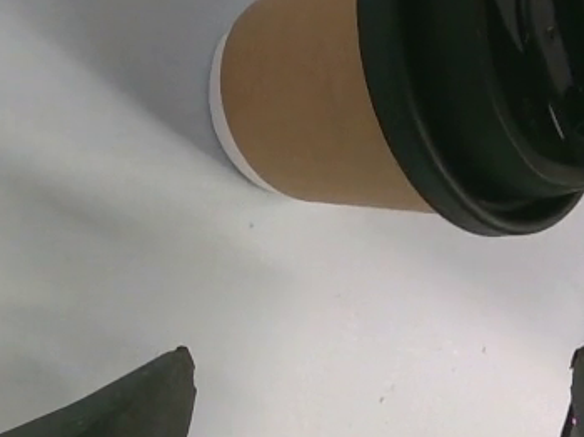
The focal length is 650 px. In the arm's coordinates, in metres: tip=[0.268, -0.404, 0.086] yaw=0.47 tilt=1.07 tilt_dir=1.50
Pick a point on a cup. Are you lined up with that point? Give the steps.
Cup: pixel (422, 70)
Where the gripper would land if lowered straight down: (217, 338)
Offset right in the picture ≈ -0.008 m, after correcting for the viewing angle (in raw pixels, the point is right of the landing spot)
Offset up in the picture ≈ 0.060 m
Picture right, in the arm's axes = (cos(yaw), sin(yaw)) = (cos(0.47), sin(0.47)) = (0.892, 0.453)
Picture up, in the arm's axes = (-sin(yaw), cos(yaw)) = (-0.453, 0.892)
Move = offset right · picture right + offset up · picture up = -0.008 · (0.892, 0.453) + 0.060 · (-0.453, 0.892) = (-0.034, 0.050) m
Goal = tip + move = (0.268, -0.404) + (-0.034, 0.050) = (0.234, -0.354) m
Distance to move = √((-0.034)² + 0.050²) = 0.060 m
Lined up (within 0.02 m)? 0.060 ≥ 0.02, so no
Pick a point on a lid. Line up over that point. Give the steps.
Lid: pixel (498, 29)
Where the gripper would land if lowered straight down: (217, 338)
Offset right in the picture ≈ 0.003 m
Offset up in the picture ≈ 0.068 m
Picture right, in the arm's axes = (cos(yaw), sin(yaw)) = (cos(0.47), sin(0.47)) = (0.892, 0.453)
Picture up, in the arm's axes = (-sin(yaw), cos(yaw)) = (-0.453, 0.892)
Move = offset right · picture right + offset up · picture up = 0.003 · (0.892, 0.453) + 0.068 · (-0.453, 0.892) = (-0.028, 0.062) m
Goal = tip + move = (0.268, -0.404) + (-0.028, 0.062) = (0.240, -0.342) m
Distance to move = √((-0.028)² + 0.062²) = 0.068 m
Already lined up (within 0.02 m)? 0.068 ≥ 0.02, so no
